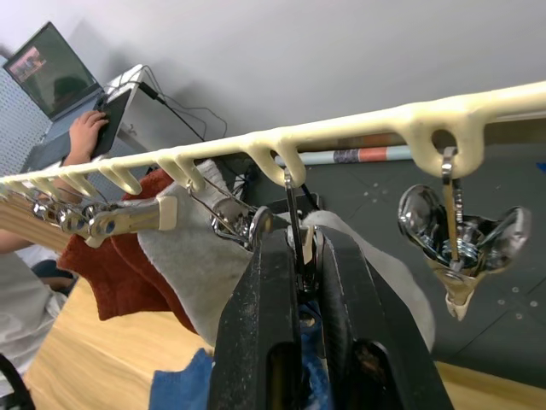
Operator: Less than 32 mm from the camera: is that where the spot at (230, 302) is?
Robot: No.
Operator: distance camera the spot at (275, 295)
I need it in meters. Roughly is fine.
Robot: 0.07 m.
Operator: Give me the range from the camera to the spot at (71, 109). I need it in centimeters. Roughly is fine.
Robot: 117 cm.
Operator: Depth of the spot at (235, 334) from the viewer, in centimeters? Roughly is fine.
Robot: 6 cm.
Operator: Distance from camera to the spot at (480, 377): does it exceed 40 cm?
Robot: No.
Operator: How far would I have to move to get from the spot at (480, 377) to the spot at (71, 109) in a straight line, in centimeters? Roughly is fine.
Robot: 135 cm.
